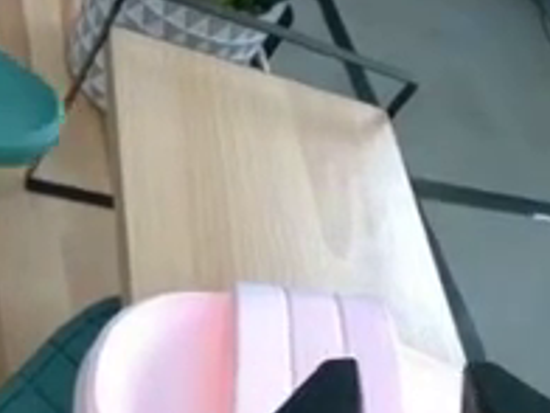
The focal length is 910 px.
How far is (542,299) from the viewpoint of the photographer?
2355mm

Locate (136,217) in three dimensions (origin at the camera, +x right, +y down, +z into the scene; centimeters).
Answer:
(-6.6, 0.6, 44.9)

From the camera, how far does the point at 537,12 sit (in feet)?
11.672

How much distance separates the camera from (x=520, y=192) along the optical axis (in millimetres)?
2646

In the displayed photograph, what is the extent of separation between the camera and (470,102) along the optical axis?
111.42 inches

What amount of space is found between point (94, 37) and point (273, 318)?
37.0 centimetres

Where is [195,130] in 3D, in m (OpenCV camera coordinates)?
(-0.043, -0.041, 0.511)

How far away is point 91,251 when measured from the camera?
617 millimetres

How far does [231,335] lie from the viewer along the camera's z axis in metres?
0.376

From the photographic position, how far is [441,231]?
232.8 centimetres

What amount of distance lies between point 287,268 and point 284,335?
0.343ft

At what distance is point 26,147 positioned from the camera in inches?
17.55

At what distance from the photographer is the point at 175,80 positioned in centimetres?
53.0

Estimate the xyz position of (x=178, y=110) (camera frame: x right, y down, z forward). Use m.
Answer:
(-0.052, -0.052, 0.514)
